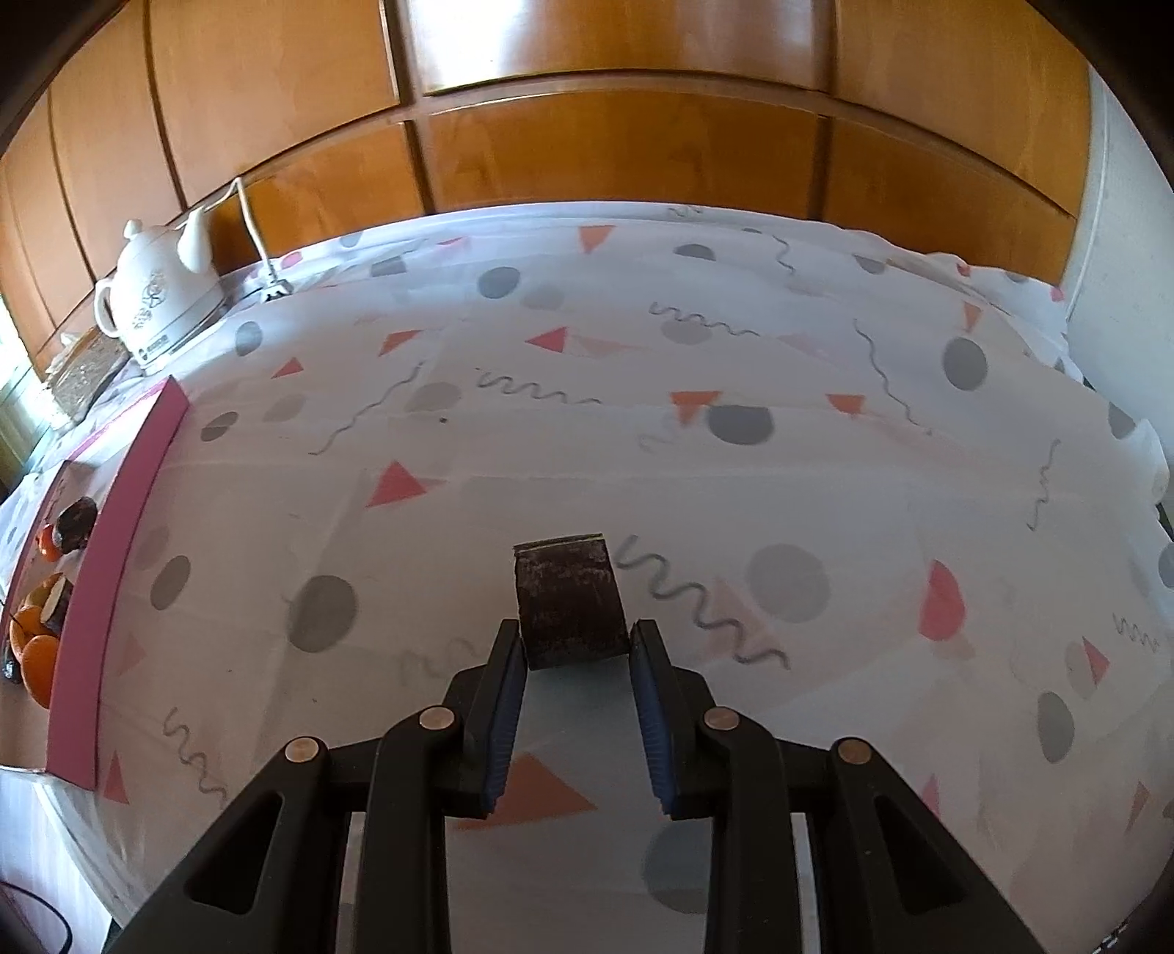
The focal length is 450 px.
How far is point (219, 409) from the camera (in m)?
0.235
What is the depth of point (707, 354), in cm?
22.5
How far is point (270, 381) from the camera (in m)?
0.247
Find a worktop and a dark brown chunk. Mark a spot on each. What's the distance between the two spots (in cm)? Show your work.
Worktop: at (661, 456), depth ~ 17.9 cm
Dark brown chunk: at (569, 602), depth ~ 11.7 cm
Difference across the image ~ 5.9 cm
Depth difference = 17.9 - 11.7 = 6.2 cm
Straight-line distance = sqrt(difference across the image**2 + depth difference**2) = sqrt(5.9**2 + 6.2**2) = 8.6 cm
